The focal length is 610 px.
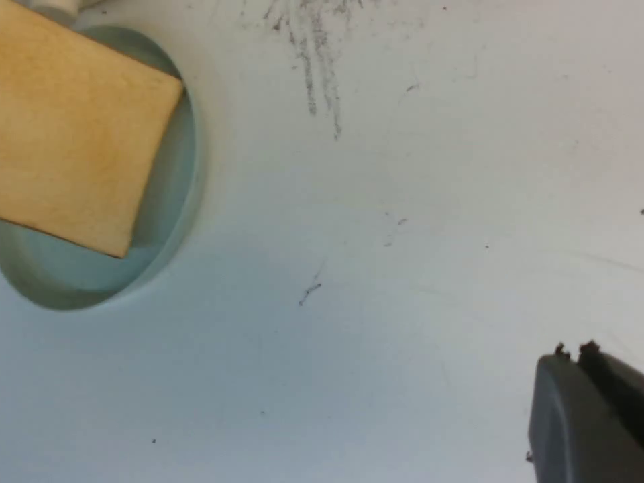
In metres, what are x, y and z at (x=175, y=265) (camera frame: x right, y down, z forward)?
(-0.090, 0.015, 0.375)

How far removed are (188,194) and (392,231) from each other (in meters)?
0.131

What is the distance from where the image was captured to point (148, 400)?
36.7 centimetres

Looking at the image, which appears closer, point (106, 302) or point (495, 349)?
point (495, 349)

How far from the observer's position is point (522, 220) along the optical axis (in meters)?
0.283

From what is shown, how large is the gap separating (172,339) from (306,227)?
0.357 ft

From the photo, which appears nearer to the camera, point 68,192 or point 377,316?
point 377,316

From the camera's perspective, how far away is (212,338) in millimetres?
353

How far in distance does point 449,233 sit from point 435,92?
0.246 feet

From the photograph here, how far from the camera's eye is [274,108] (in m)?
0.361

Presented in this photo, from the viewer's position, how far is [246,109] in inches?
14.57

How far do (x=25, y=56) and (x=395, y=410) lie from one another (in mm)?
278

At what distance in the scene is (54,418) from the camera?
0.401 m

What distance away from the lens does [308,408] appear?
31.7 centimetres

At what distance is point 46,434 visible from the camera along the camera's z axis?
0.402 metres

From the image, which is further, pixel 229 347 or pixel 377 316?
pixel 229 347

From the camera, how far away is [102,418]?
15.01 inches

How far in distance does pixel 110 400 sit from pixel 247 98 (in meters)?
0.204

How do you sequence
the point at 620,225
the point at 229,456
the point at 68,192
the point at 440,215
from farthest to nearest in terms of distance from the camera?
the point at 68,192 → the point at 229,456 → the point at 440,215 → the point at 620,225

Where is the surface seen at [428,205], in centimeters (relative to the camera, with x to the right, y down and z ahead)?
(5.4, -1.8, 30.6)

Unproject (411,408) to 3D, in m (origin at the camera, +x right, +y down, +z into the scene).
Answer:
(0.043, 0.081, 0.292)

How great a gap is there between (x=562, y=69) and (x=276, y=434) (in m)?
0.232

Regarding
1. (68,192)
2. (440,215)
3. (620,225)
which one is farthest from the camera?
(68,192)
